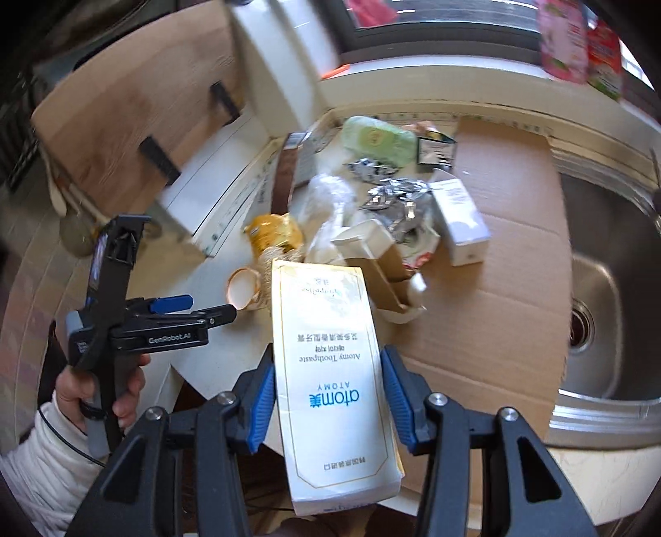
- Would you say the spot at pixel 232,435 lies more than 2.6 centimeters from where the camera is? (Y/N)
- Y
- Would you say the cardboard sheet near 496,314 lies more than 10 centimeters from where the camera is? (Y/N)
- Y
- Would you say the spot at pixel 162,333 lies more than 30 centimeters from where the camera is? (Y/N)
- N
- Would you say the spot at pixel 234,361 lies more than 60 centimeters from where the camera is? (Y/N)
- N
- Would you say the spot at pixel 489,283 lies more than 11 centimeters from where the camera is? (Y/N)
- Y
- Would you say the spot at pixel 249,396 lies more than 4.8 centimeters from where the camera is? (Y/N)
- Y
